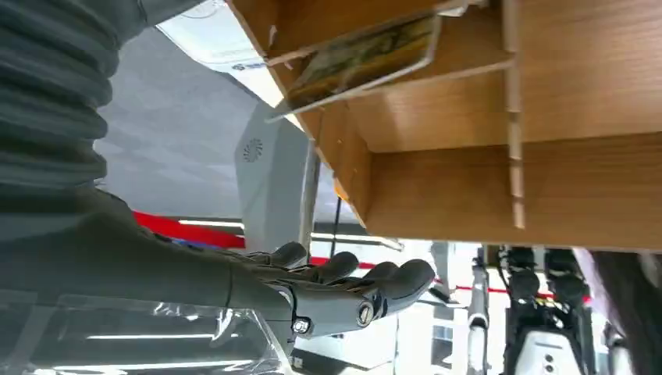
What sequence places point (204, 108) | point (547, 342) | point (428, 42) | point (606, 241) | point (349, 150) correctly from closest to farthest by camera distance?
point (428, 42) < point (606, 241) < point (349, 150) < point (547, 342) < point (204, 108)

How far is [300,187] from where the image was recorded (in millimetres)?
1297

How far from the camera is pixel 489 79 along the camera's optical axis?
0.17 meters

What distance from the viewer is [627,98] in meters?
0.16

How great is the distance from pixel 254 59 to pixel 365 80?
167mm

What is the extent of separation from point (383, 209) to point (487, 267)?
6.326ft

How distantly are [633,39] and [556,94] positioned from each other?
3.5cm

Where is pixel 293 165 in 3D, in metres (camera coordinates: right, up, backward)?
(-0.142, 0.092, -1.268)

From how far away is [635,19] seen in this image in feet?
0.44

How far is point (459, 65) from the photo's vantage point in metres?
0.12

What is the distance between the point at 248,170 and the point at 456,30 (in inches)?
44.13

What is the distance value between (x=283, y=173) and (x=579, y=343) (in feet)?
4.80

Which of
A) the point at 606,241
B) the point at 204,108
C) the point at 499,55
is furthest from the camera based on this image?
the point at 204,108

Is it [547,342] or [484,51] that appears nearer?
[484,51]

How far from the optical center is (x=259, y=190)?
45.33 inches

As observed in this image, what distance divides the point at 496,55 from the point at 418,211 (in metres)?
0.12

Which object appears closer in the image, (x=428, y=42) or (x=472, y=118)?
(x=428, y=42)

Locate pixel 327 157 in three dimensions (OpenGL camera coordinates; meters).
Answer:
(-0.003, 0.019, -0.195)

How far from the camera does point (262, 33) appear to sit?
0.14 m

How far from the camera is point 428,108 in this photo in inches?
7.81

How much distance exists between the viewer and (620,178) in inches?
6.79

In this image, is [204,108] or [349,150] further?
[204,108]

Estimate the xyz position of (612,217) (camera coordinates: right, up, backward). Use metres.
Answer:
(0.142, -0.014, -0.169)
